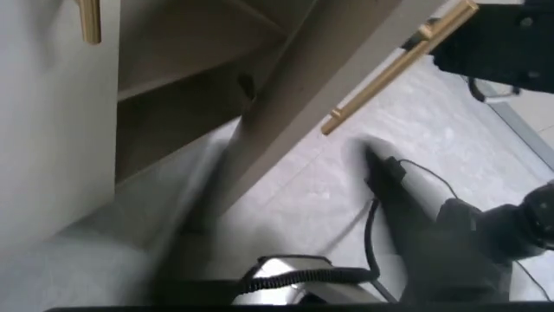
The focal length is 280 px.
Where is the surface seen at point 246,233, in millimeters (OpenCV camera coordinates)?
(-86, 206, 795)

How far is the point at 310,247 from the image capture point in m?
0.863

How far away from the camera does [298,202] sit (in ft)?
3.020

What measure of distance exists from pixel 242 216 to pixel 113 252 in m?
0.328

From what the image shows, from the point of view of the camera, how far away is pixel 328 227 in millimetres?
938

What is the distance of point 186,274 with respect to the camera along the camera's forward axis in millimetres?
673

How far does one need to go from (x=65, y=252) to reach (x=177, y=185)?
27.9cm

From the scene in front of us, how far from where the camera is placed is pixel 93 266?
1.929ft

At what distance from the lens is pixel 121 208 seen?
0.668 m

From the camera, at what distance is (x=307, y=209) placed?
921 mm

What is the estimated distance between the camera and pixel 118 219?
0.652m

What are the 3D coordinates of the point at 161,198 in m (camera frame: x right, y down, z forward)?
(-0.298, 0.097, 0.727)

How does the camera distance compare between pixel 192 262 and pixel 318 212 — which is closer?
pixel 192 262

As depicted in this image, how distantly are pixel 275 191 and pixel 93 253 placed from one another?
19.86 inches

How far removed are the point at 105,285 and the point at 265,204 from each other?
0.447 metres

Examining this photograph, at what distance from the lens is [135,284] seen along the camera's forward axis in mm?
611

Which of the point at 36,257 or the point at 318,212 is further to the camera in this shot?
the point at 318,212

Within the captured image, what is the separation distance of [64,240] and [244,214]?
42.0cm

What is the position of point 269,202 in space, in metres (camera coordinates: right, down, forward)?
(-0.023, 0.130, 0.876)

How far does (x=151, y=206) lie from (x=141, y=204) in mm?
23

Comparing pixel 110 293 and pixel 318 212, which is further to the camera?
pixel 318 212
